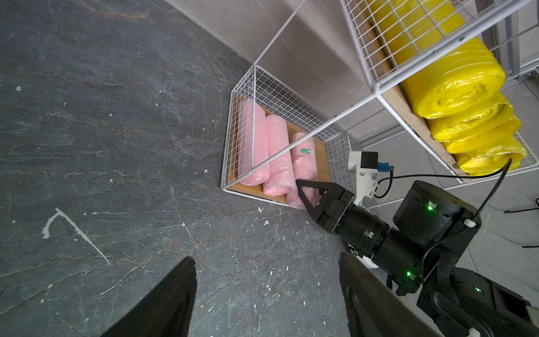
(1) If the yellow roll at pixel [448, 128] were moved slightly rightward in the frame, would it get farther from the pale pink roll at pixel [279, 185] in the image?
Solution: yes
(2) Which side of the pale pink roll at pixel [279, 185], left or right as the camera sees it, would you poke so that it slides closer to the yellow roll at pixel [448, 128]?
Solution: left
